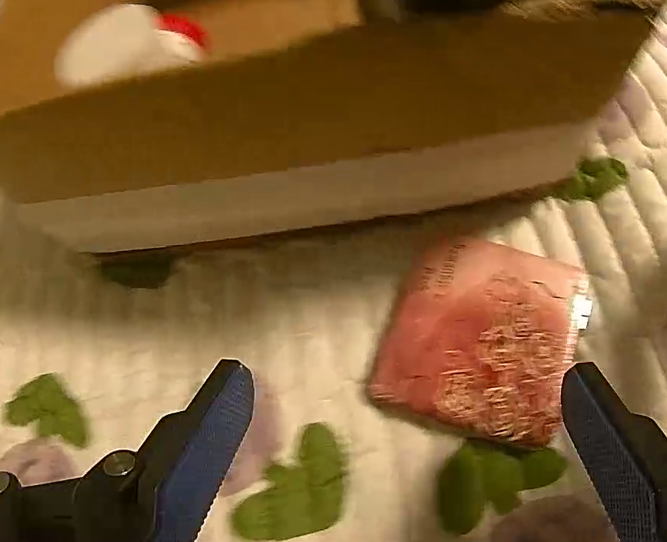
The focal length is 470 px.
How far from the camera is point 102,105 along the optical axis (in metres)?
0.10

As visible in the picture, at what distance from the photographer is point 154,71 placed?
0.10 meters

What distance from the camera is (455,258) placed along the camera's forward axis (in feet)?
0.57

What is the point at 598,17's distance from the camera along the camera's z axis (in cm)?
8.7

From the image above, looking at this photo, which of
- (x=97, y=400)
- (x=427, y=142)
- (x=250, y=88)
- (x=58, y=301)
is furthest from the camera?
(x=58, y=301)

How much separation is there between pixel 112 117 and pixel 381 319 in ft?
0.38

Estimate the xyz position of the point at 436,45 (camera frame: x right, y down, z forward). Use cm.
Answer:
(2.2, -5.1, 9.6)

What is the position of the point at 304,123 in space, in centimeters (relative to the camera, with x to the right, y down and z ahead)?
(-0.8, -3.8, 11.8)

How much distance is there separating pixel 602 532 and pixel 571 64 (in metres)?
0.15

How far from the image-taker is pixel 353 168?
0.460ft

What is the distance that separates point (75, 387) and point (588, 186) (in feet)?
0.75

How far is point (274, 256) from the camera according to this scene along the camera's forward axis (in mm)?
194

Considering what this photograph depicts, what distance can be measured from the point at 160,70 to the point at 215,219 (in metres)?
0.07

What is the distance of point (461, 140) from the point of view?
131mm

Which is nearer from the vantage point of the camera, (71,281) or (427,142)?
(427,142)

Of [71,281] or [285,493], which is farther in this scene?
[71,281]

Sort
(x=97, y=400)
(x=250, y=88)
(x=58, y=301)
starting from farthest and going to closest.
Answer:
(x=58, y=301), (x=97, y=400), (x=250, y=88)

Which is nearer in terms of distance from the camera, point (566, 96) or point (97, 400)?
point (566, 96)

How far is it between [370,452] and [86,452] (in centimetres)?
11.0

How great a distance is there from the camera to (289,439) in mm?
157

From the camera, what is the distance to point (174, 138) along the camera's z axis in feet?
0.39

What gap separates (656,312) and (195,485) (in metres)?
0.16

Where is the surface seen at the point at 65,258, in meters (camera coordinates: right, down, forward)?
(-0.129, -0.004, 0.201)
